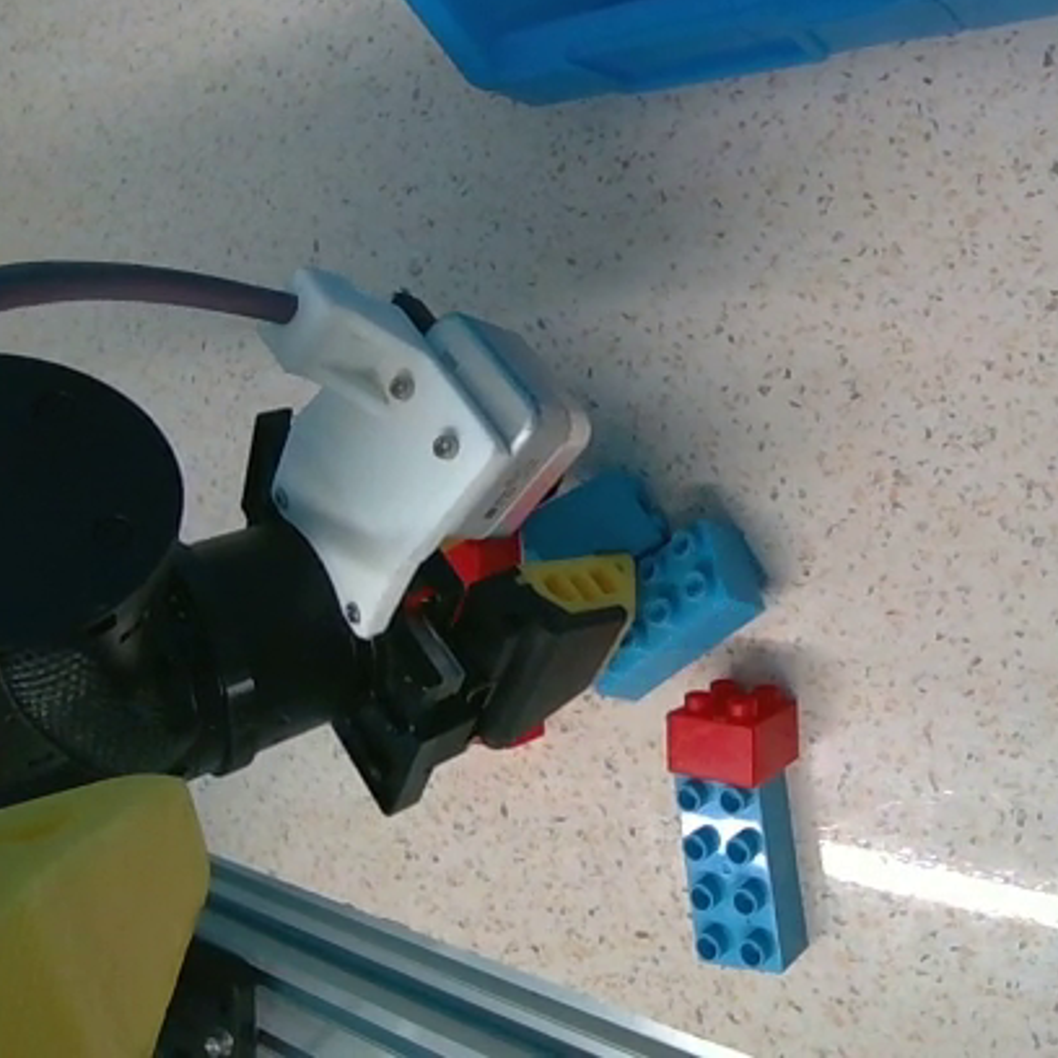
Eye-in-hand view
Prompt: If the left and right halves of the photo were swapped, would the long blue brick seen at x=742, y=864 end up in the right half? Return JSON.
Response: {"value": "no"}

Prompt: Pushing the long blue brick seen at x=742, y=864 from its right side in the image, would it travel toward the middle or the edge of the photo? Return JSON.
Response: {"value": "the middle"}

